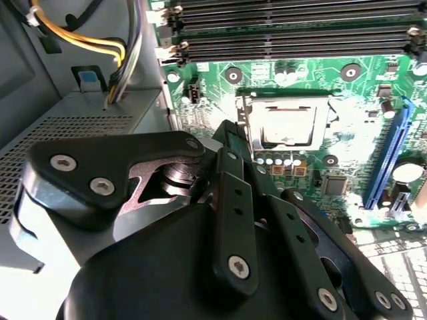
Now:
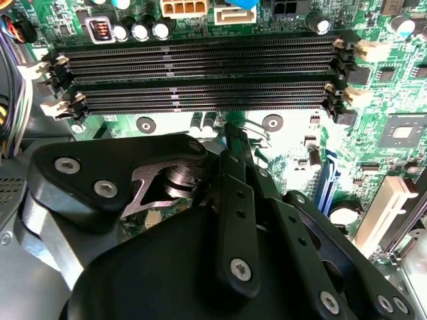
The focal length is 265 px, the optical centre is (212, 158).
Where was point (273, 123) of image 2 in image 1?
[350, 73]
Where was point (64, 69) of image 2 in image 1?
[178, 17]
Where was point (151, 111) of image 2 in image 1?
[244, 58]
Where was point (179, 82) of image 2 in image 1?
[272, 31]
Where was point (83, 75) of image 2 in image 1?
[192, 24]
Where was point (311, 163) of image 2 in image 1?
[385, 111]
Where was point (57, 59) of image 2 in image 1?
[174, 8]
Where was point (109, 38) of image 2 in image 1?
out of view
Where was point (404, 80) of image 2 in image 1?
out of view
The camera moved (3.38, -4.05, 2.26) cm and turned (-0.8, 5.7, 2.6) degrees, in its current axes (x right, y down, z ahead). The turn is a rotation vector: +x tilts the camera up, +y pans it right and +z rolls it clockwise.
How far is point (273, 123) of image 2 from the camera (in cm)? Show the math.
Same point in image 1: (350, 73)
Lens distortion: small
With the camera's turn undone = (350, 73) rotated by (0.8, -5.7, -2.6) degrees = (315, 67)
Shift in y = 67 - 123 = -56 px
Pixels from centre = 67 - 158 = -91 px
Depth = (focal length * move down - pixels from centre * move ahead) / shift = (265 * (-4.05) - (-91) * 2.26) / (-56) = (-1073.25 - (-205.66)) / (-56) = -867.59 / (-56) = 15.5 cm
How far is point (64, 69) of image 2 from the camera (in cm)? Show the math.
Same point in image 1: (178, 17)
Lens distortion: small
With the camera's turn undone = (178, 17) rotated by (0.8, -5.7, -2.6) degrees = (144, 12)
Shift in x = 144 - 64 = 80 px
Pixels from centre = 144 - 212 = -68 px
Depth = (focal length * move right - pixels from centre * move ahead) / shift = (265 * 3.38 - (-68) * 2.26) / 80 = (895.7 - (-153.68)) / 80 = 1049.38 / 80 = 13.1 cm
